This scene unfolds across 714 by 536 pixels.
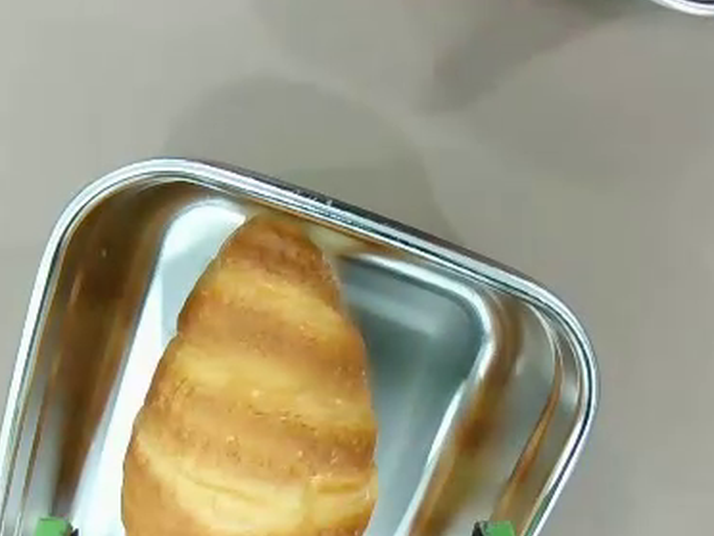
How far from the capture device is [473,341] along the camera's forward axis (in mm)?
197

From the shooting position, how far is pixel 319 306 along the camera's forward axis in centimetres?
16.7

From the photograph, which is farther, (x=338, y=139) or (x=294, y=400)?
(x=338, y=139)

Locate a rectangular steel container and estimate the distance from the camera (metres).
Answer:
[50,356], 0.153 metres

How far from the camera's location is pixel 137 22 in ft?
0.58

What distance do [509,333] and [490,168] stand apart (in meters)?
0.05

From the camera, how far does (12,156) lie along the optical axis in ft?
0.60

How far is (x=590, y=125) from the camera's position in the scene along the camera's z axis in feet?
0.62

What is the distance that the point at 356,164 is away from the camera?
18.9cm

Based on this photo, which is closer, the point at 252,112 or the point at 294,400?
the point at 294,400

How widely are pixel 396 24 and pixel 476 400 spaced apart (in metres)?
0.11

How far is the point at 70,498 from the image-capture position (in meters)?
0.20

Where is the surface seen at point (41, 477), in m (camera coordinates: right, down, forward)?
(-0.086, 0.057, 0.171)

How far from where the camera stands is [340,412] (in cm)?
16.6

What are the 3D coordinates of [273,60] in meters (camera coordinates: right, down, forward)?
(-0.022, -0.056, 0.182)

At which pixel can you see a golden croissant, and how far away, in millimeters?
(246, 442), 158 millimeters

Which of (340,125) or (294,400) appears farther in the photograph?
(340,125)

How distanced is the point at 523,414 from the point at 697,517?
104 mm

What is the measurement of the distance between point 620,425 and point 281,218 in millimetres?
127
